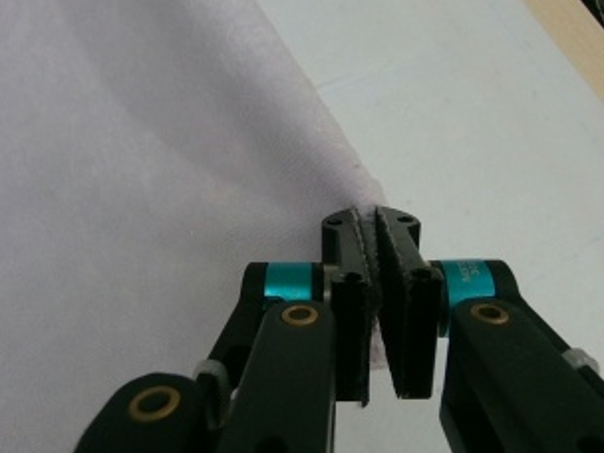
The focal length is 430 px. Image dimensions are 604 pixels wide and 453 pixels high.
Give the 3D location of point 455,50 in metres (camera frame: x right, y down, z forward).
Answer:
(0.086, -0.098, 0.238)

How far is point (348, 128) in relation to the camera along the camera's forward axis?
0.21m

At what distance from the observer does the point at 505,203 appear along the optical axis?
0.21 meters

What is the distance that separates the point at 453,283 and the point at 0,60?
201 mm

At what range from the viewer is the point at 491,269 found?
0.09 m

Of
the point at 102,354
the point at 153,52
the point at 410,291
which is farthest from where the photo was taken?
the point at 153,52

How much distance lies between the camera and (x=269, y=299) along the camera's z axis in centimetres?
8.6

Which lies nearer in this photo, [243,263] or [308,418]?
[308,418]

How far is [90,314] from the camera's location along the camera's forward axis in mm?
159

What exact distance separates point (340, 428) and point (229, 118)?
13.3 cm

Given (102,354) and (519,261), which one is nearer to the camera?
(102,354)

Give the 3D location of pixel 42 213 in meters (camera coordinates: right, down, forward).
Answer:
(-0.097, -0.005, 0.166)

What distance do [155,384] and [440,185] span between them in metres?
0.18

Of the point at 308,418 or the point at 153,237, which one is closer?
the point at 308,418

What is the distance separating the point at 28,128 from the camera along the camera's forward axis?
176mm

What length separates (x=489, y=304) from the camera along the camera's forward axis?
0.232 ft

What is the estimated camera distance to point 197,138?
18.5cm

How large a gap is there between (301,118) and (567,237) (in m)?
0.15

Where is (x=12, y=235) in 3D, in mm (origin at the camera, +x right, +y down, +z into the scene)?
(-106, 3, 162)

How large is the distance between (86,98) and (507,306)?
18.2 cm

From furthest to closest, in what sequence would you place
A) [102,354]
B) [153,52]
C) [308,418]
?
1. [153,52]
2. [102,354]
3. [308,418]

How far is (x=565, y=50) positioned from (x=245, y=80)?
0.21 m

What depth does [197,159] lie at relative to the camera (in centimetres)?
18.3
